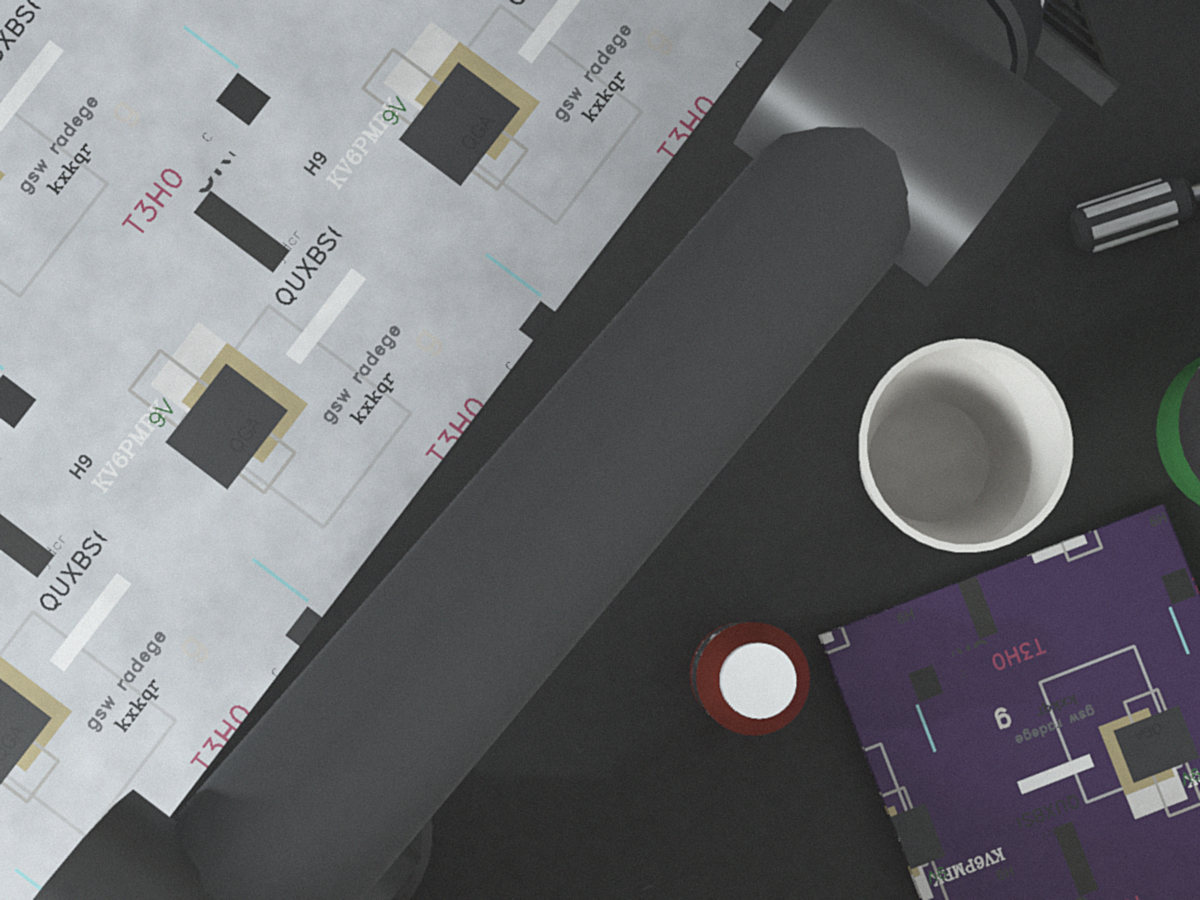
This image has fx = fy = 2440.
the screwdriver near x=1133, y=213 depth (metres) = 1.070
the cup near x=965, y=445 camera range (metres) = 1.080
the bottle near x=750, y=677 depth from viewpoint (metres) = 0.980
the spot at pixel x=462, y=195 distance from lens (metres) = 1.742
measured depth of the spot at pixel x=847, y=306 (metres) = 0.746
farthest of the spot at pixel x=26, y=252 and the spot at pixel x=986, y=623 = spot at pixel x=26, y=252
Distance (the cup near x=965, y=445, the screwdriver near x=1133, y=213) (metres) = 0.125
